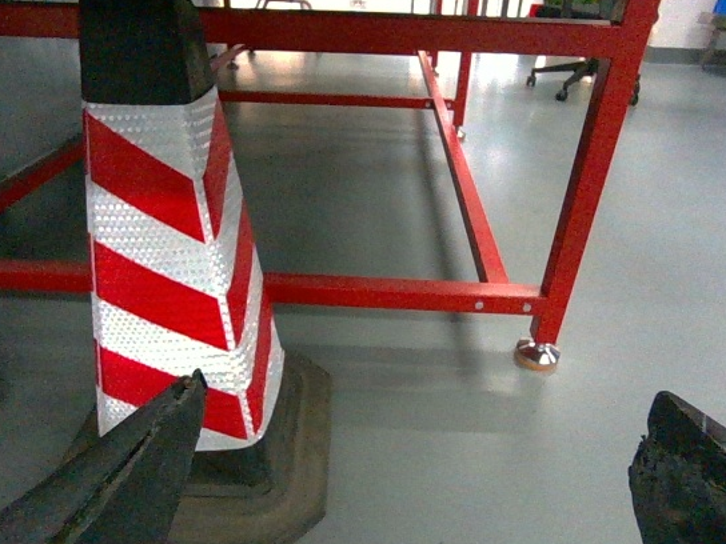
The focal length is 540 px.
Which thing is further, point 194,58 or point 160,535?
point 194,58

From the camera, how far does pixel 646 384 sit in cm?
90.7

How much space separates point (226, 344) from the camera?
0.58m

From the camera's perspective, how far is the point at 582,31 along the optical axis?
0.64 meters

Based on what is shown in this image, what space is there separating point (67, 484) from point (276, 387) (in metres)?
0.67

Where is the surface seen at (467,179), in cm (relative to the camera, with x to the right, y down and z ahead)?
(25.0, -22.2, 128.3)

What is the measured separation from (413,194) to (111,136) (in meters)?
1.14

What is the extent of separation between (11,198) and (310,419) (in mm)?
901

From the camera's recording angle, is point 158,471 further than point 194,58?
No

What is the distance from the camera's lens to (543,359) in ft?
3.03

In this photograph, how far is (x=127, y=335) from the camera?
57.1 centimetres

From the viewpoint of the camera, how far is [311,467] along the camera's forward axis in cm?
71.1

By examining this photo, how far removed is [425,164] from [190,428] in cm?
173.8

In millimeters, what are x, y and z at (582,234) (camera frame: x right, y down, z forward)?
(327, -57, 800)

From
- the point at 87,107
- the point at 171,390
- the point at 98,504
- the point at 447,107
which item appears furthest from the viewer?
the point at 447,107

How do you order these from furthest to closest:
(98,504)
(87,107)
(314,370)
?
(314,370) → (87,107) → (98,504)

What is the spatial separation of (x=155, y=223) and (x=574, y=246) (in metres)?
0.60

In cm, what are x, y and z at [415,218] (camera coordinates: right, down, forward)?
(13.9, -14.3, 141.6)

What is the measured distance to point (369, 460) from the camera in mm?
759

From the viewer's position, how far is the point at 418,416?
0.83 m

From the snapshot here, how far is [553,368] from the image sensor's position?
93.0 centimetres

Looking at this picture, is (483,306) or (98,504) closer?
(98,504)

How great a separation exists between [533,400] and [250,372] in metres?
0.49
